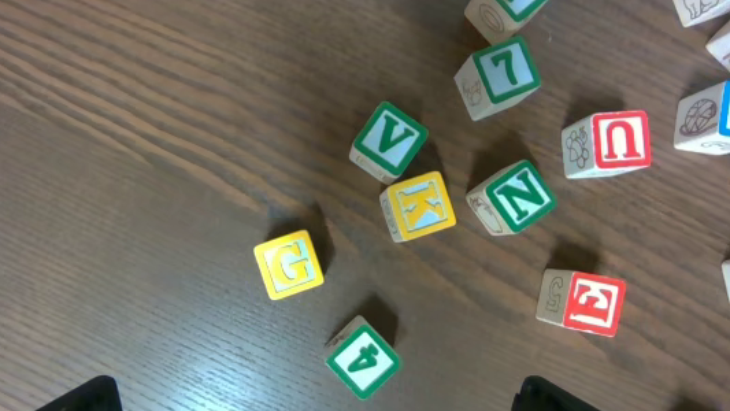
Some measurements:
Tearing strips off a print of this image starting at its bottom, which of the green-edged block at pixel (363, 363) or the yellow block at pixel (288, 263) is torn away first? the green-edged block
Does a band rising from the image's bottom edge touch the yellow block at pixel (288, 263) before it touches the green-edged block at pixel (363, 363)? no
